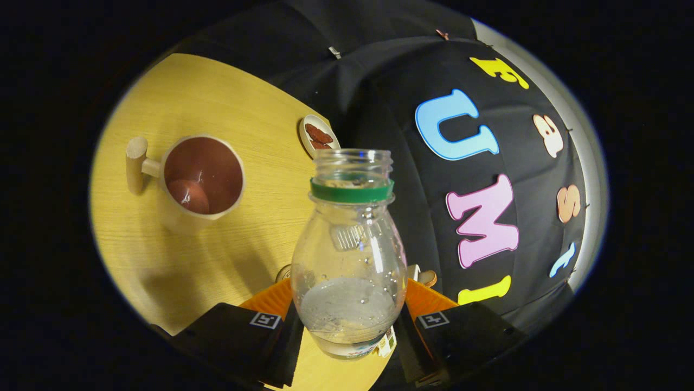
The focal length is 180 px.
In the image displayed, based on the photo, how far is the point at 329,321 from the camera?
0.077 meters

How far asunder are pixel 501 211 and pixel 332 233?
0.681m

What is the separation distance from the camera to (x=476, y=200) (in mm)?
511

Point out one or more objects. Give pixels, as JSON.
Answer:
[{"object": "green ring", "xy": [351, 190]}]

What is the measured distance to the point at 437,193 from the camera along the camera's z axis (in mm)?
567

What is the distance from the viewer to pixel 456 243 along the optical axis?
1.809 ft

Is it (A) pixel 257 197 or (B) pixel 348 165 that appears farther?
(A) pixel 257 197

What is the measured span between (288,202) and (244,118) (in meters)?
0.260

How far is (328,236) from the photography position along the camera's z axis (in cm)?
8.4

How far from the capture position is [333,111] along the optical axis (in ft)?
2.401

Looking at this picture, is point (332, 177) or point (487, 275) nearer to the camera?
point (332, 177)

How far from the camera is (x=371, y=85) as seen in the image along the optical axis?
627 mm

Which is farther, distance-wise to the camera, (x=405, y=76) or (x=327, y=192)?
(x=405, y=76)

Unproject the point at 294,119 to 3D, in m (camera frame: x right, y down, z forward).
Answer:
(-0.191, -0.322, 0.516)

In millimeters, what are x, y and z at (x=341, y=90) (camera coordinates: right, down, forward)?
(-43, -616, 694)

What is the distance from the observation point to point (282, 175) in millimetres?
378

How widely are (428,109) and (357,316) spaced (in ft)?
2.388
